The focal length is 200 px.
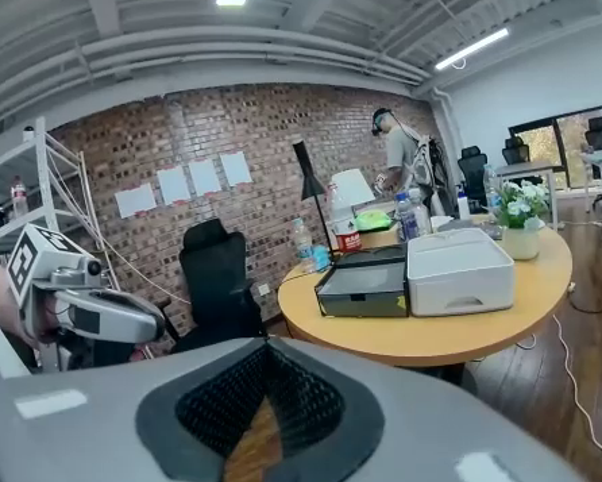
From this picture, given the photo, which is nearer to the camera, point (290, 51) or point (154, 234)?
point (154, 234)

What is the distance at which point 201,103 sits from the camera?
151.7cm

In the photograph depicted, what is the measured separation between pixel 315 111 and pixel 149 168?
6.174 ft

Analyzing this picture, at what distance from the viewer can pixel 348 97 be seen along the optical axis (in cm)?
244.0

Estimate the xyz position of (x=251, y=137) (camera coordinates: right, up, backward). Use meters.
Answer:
(-0.450, 1.003, -1.780)

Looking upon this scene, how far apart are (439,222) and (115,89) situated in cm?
258.4

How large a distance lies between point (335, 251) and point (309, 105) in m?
2.043

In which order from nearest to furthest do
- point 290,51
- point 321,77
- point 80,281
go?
point 80,281 < point 290,51 < point 321,77

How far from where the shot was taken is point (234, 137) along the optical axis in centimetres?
169.2

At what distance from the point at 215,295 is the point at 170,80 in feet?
6.486

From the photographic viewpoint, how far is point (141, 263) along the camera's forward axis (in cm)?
131.1

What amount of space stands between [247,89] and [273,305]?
2.208m

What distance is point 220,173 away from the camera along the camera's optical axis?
5.379 ft

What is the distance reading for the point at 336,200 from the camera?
76.2 cm

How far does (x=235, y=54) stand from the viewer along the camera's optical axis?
4.663 ft

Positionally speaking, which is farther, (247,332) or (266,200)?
(266,200)

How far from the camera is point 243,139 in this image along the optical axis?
1.740 m

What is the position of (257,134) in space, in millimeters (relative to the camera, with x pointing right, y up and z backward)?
(-403, 1042, -1806)

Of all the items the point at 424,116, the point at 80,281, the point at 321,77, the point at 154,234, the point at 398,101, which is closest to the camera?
the point at 80,281

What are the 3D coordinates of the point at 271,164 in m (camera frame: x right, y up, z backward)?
(-0.269, 0.753, -1.893)

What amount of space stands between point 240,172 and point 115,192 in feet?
3.592

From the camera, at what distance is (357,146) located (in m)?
2.463

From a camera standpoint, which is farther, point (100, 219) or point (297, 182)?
point (297, 182)
